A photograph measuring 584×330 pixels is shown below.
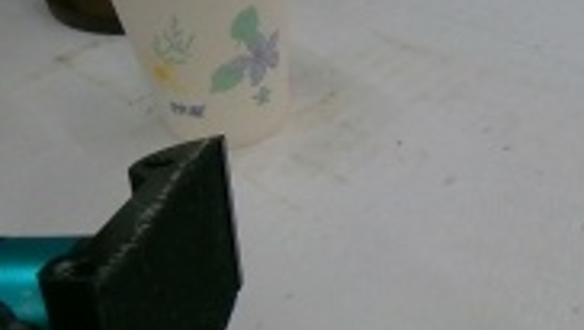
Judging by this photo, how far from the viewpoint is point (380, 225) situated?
0.827 ft

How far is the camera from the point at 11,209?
282 millimetres

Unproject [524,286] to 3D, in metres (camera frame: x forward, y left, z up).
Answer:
(0.221, -0.077, -0.040)

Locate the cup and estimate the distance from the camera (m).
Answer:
(197, 14), 0.254 m

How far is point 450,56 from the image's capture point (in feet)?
1.118

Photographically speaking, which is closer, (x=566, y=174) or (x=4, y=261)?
(x=4, y=261)

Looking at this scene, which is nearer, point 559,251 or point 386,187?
point 559,251

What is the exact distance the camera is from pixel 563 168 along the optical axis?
0.871 ft

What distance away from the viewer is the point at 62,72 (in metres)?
0.361

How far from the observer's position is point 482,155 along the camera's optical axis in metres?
0.278

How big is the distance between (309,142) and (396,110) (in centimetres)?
4.3

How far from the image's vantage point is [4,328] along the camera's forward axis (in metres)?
0.080

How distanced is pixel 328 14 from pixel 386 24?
0.033 meters

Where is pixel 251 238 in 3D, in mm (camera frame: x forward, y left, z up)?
(255, 13, -27)

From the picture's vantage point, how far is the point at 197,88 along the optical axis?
0.277 meters

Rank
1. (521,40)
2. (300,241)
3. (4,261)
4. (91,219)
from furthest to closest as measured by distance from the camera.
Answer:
(521,40) → (91,219) → (300,241) → (4,261)

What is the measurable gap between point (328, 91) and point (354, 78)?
0.051 ft

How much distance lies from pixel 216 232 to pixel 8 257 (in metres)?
0.028
